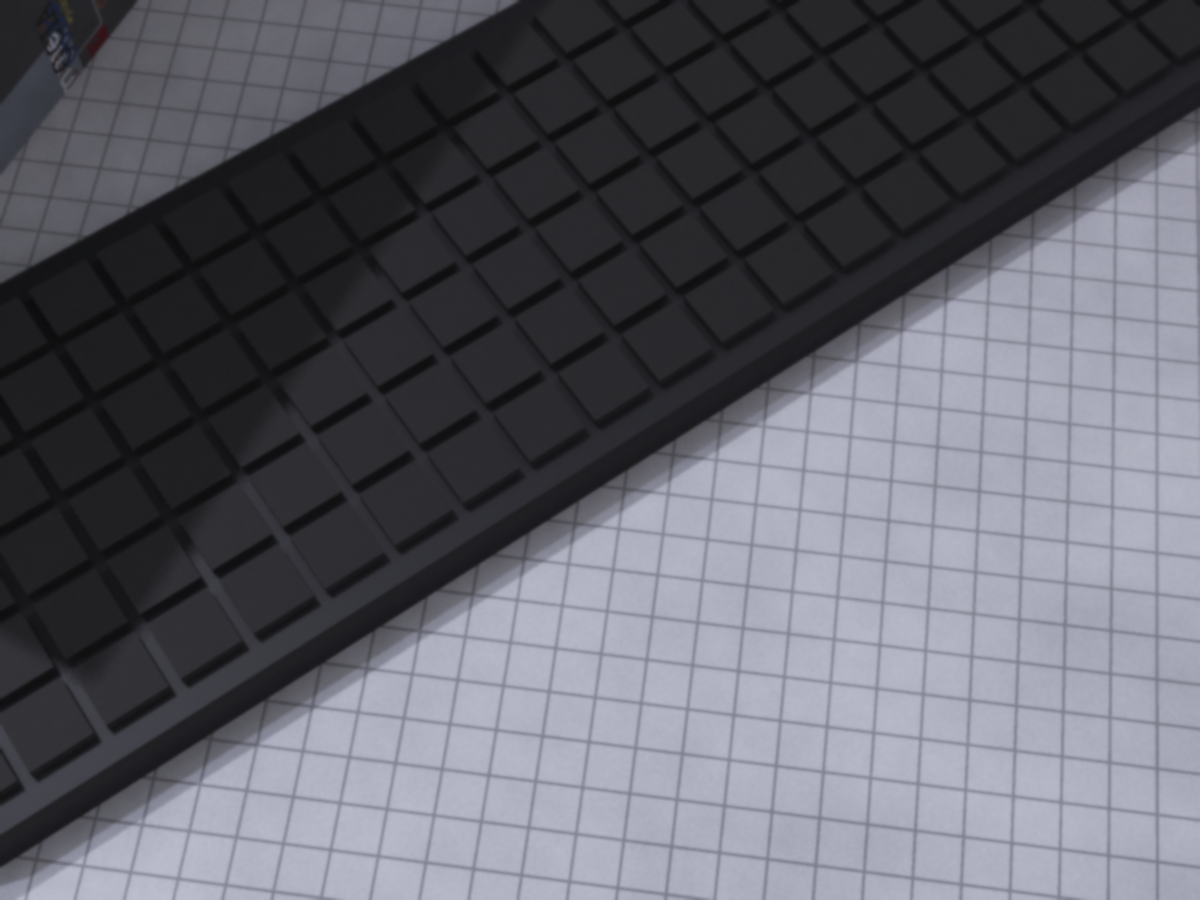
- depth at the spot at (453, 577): 17 inches.
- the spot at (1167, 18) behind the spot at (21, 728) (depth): 3 inches.
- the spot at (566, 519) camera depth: 18 inches.
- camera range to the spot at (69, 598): 17 inches.
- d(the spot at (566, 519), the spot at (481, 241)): 3 inches.
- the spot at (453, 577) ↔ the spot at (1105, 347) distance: 7 inches.
